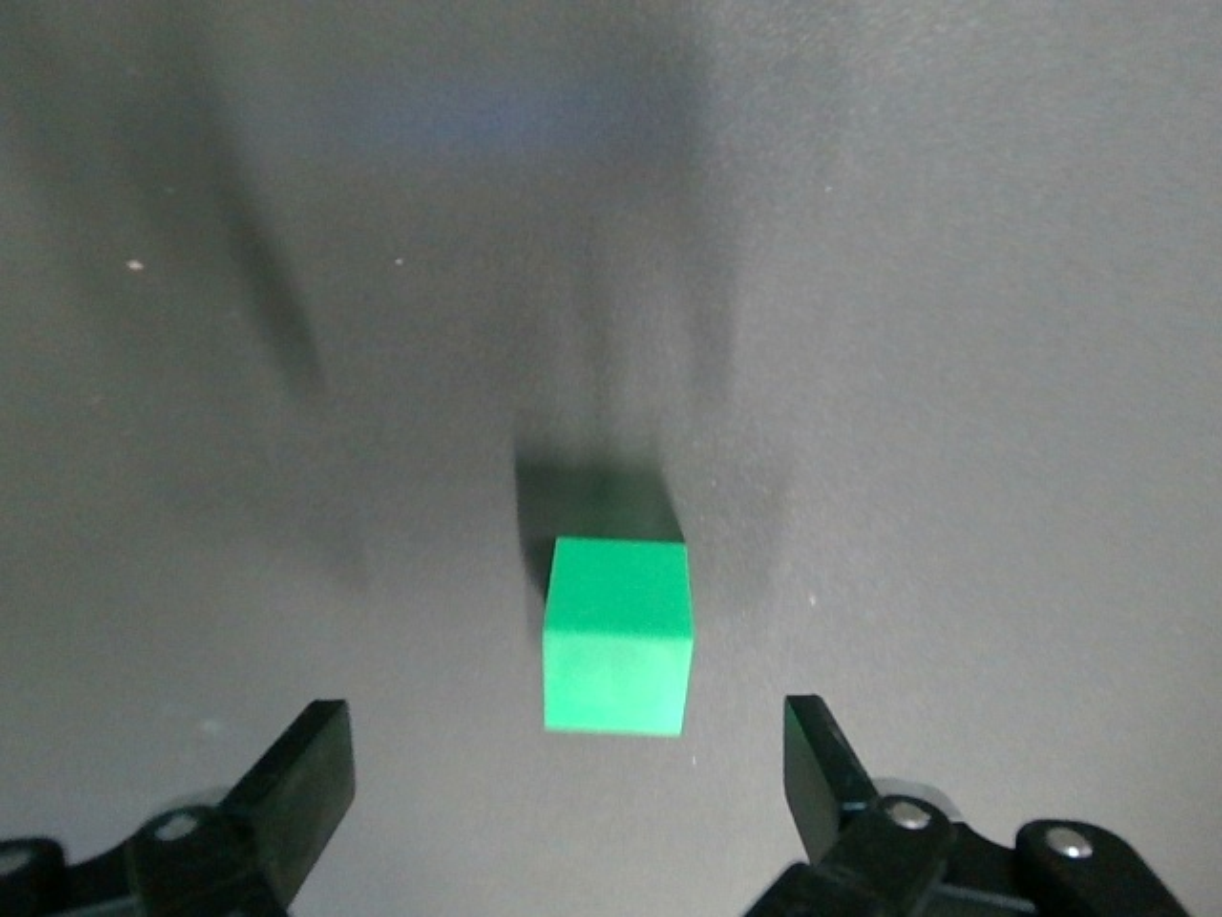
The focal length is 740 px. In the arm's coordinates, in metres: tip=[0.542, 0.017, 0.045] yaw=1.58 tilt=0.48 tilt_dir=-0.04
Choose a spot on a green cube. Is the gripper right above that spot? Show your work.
Green cube: at (617, 619)
Where the gripper would land: (575, 685)
Gap right in the image ≈ 0.010 m
Gap up in the image ≈ 0.015 m
Image right, in the arm's axes = (cos(yaw), sin(yaw)) = (cos(1.58), sin(1.58)) = (-0.009, 1.000)
Image up, in the arm's axes = (-sin(yaw), cos(yaw)) = (-1.000, -0.009)
Move = gap right × image right + gap up × image up = 0.010 × (-0.009, 1.000) + 0.015 × (-1.000, -0.009) = (-0.015, 0.010) m
Target = tip + move = (0.542, 0.017) + (-0.015, 0.010) = (0.527, 0.027) m
Distance to move = √((-0.015)² + 0.010²) = 0.018 m
Lined up (within 0.02 m)? 0.018 < 0.02, so yes
